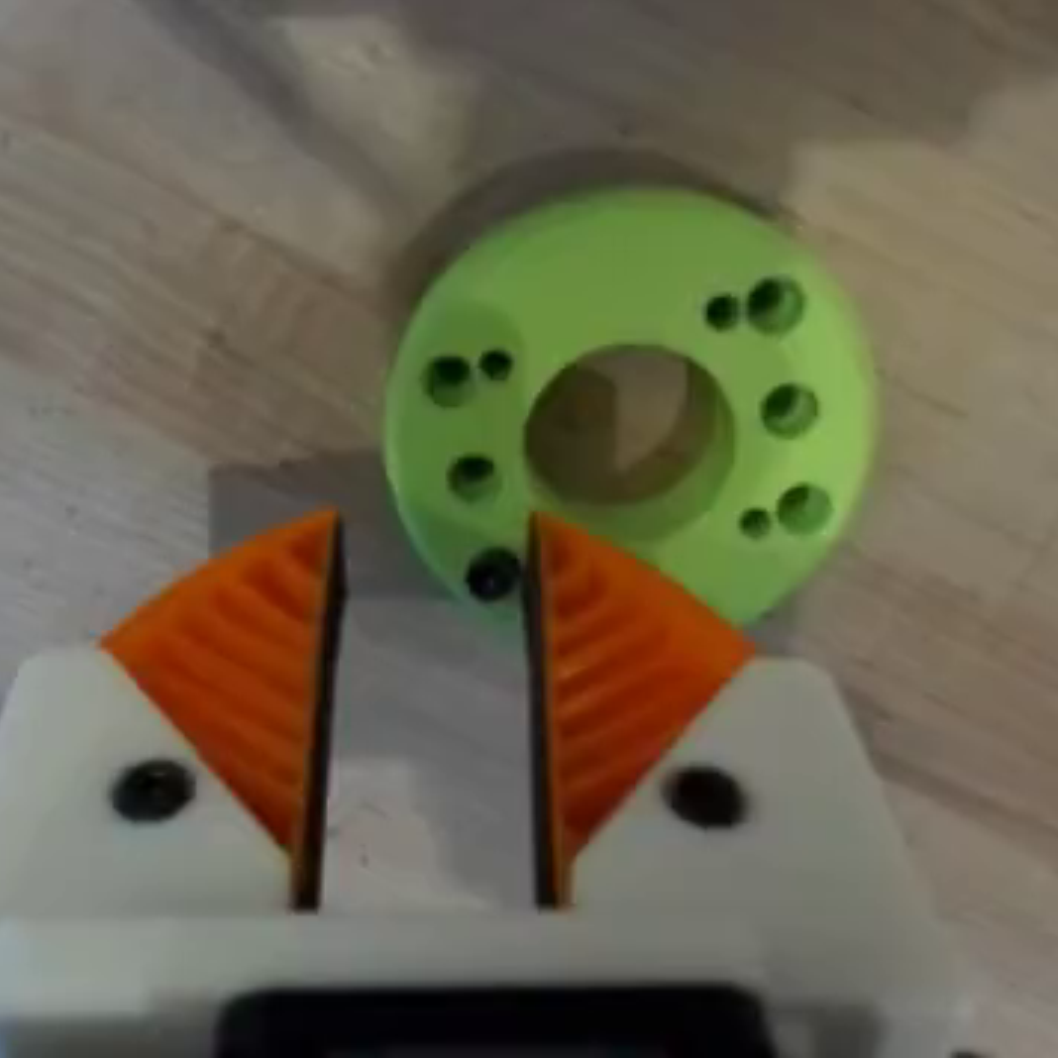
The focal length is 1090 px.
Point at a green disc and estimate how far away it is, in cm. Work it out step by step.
Position in the image: (652, 268)
Endpoints: (388, 398), (875, 410)
Size in the image = √((875 - 388)² + (410 - 398)²) = 487 px
True size ≈ 8.7 cm
Depth = focal length · true size / size in the image = 1090 · 8.7 / 487 = 19.5 cm
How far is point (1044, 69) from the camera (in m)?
0.188
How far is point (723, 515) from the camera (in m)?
0.201
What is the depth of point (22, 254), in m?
0.208
